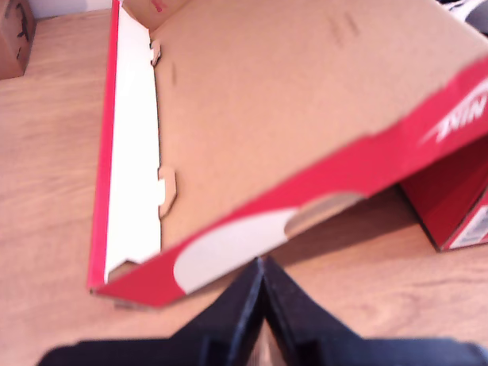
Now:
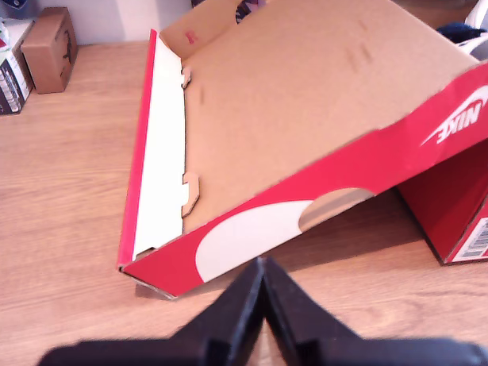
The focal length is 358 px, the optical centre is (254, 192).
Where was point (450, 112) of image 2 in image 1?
[452, 107]
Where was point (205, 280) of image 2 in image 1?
[187, 292]
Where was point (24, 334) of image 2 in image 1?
[0, 360]
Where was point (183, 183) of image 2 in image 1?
[159, 178]
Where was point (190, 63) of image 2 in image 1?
[159, 36]
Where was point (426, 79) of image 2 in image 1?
[421, 56]
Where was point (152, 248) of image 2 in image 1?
[128, 263]
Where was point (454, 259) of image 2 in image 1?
[451, 246]
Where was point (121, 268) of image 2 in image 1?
[91, 291]
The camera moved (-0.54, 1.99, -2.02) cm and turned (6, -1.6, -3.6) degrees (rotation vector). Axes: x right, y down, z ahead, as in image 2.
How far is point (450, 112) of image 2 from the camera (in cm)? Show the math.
In image 1: (452, 107)
Lens distortion: small
Corrected for the turn = (452, 107) rotated by (-6, 1.6, 3.6) degrees = (465, 158)
Disparity in y = 158 − 112 = 46 px
Pixels from centre = 158 − 192 = -34 px
Depth = (focal length × move down − pixels from centre × move ahead) ÷ disparity = (358 × 1.99 − (-34) × (-2.02)) ÷ 46 = (712.42 − 68.68) ÷ 46 = 643.74 ÷ 46 = 14.0 cm
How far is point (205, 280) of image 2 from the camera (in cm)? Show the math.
In image 1: (187, 292)
Lens distortion: small
Corrected for the turn = (187, 292) rotated by (-6, 1.6, 3.6) degrees = (188, 329)
Disparity in y = 329 − 280 = 49 px
Pixels from centre = 329 − 192 = 137 px
Depth = (focal length × move down − pixels from centre × move ahead) ÷ disparity = (358 × 1.99 − 137 × (-2.02)) ÷ 49 = (712.42 − (-276.74)) ÷ 49 = 989.16 ÷ 49 = 20.2 cm
